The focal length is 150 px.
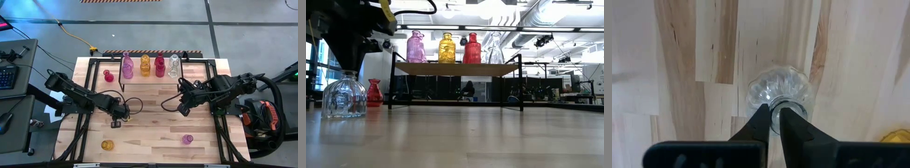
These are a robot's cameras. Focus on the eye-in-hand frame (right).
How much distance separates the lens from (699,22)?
16.1 centimetres

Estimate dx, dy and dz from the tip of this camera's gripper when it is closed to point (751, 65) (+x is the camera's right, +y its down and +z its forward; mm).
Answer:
(-22, -42, 62)

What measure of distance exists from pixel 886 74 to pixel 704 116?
224 mm

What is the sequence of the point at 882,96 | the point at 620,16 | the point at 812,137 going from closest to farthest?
the point at 812,137 → the point at 620,16 → the point at 882,96

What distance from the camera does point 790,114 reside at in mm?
88

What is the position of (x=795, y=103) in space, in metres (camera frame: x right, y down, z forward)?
(0.026, 0.014, 0.117)

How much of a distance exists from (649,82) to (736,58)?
4.15 inches

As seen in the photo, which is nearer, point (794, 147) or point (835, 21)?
point (794, 147)

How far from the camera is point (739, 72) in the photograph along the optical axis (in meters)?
0.17

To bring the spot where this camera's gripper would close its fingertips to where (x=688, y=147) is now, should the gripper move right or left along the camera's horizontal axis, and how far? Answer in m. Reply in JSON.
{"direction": "left", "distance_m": 0.027}

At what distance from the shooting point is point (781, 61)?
0.17 metres

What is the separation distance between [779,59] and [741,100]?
6.5 centimetres

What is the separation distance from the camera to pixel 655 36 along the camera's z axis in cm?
16.3

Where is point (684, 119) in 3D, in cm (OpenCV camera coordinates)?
(-9.6, 4.2, 18.5)

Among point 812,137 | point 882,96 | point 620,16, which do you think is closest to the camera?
point 812,137

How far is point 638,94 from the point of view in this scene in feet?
0.58

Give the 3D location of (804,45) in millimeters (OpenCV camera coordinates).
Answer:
(48, -44, 168)

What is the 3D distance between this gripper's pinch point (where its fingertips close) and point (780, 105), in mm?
5

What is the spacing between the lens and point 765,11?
6.28 inches

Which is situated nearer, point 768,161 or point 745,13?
point 745,13

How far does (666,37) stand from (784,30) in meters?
0.13

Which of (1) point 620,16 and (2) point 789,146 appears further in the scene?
(1) point 620,16

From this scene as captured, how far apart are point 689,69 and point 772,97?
10.6 cm

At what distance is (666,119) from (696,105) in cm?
4.2

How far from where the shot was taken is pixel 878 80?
0.18 meters

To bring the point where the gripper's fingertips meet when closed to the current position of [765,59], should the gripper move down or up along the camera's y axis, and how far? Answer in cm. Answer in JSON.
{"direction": "up", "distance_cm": 4.8}

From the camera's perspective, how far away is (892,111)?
187 millimetres
